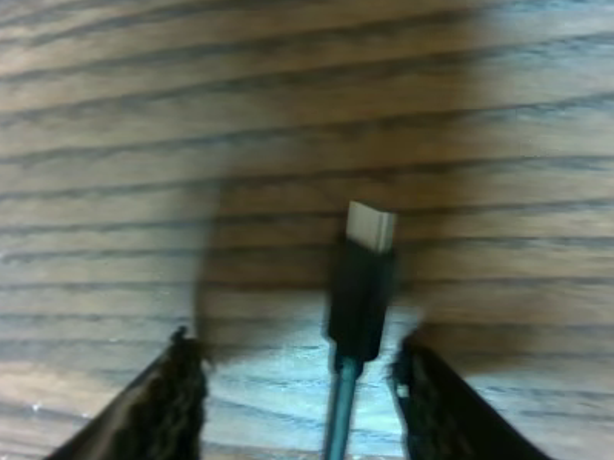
What left-right shift would put the TCP in line with the silver connector at (368,220)?
Answer:
Right 0.01 meters.
up or down in the cam view to aim at the silver connector at (368,220)
Answer:
Up.
